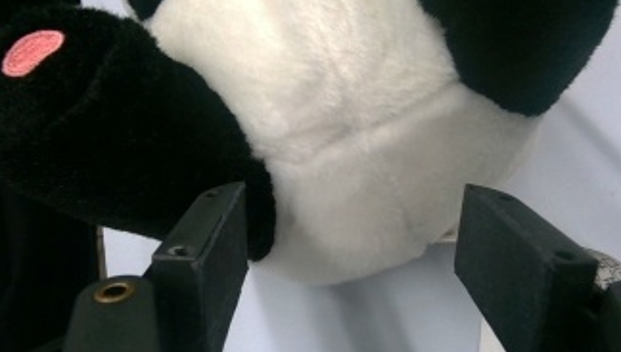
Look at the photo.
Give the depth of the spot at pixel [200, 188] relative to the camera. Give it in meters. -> approx. 0.087 m
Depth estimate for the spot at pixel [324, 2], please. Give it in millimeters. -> approx. 101 mm
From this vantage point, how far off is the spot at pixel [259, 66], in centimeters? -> approx. 10.2 cm
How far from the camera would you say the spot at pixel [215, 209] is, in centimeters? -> approx. 8.2 cm
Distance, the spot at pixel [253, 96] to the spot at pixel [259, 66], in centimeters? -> approx. 0.8 cm
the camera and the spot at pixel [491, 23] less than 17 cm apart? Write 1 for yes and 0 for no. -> 1
